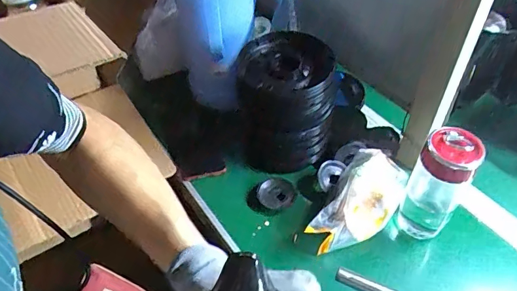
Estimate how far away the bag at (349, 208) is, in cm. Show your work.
Edges: (386, 154), (317, 254)
Physical span ≈ 18.0 cm
Span in pixels = √((386 - 317)² + (254 - 154)²) = 121 px
Focal length ≈ 420 px
Depth = focal length × physical span / span in pixels = 420 × 18.0 / 121 = 62.5 cm
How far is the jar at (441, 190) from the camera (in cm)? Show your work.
Edges: (465, 129), (411, 236)
Physical span ≈ 16.2 cm
Span in pixels = √((465 - 411)² + (236 - 129)²) = 120 px
Depth = focal length × physical span / span in pixels = 420 × 16.2 / 120 = 56.7 cm
